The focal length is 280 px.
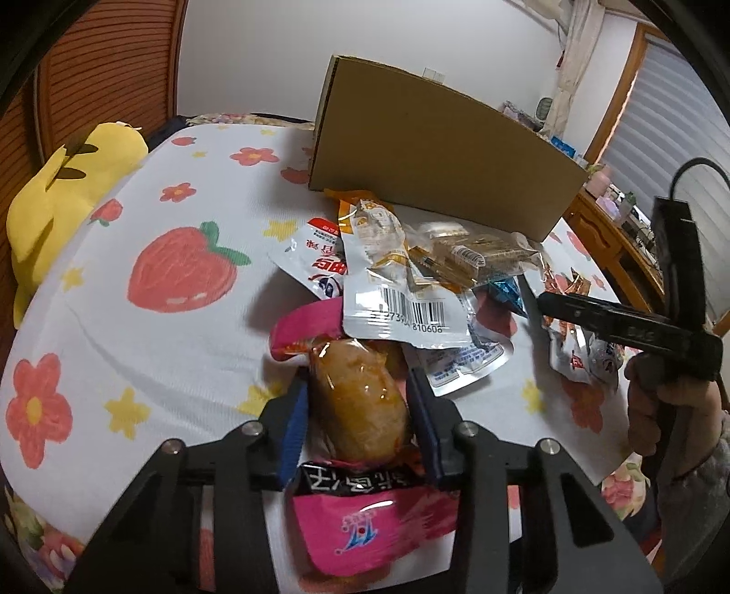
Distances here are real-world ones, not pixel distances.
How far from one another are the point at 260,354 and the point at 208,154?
0.830ft

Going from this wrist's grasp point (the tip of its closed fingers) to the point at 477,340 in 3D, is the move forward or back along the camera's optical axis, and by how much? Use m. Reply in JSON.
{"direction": "forward", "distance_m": 0.022}

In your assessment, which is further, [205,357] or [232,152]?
[232,152]

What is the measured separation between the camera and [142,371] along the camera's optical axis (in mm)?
103

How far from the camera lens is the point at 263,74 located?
4.481 feet

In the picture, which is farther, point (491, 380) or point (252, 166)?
point (252, 166)

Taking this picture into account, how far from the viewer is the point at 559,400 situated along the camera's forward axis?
16.0cm

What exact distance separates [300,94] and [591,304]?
2.129m

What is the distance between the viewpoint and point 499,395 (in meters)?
0.150

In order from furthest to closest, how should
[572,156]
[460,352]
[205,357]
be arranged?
1. [572,156]
2. [460,352]
3. [205,357]

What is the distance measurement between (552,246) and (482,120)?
9.22 inches

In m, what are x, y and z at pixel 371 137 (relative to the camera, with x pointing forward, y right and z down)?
(0.199, 0.007, -0.134)

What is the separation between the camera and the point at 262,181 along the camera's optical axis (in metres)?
0.229

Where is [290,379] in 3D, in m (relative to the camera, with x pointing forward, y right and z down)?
(0.126, -0.034, 0.036)

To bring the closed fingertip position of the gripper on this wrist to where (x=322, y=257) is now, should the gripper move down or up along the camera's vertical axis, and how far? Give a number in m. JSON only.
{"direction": "up", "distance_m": 0.060}

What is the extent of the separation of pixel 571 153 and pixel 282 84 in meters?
2.110

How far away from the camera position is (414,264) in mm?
207

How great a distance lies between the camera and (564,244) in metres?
0.360

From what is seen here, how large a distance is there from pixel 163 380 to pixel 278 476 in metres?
0.085

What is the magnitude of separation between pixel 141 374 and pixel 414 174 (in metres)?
0.252

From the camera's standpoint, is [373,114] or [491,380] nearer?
[491,380]

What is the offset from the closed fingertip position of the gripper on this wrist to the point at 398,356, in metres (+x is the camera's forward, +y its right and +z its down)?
(0.013, 0.019, -0.007)

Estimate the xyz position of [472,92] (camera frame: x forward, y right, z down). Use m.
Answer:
(1.618, 0.863, -1.658)

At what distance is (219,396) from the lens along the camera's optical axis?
0.110m

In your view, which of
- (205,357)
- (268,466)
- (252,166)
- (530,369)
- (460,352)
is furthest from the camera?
(252,166)

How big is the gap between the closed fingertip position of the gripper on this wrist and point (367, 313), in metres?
0.032

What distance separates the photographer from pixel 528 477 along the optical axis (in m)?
0.061
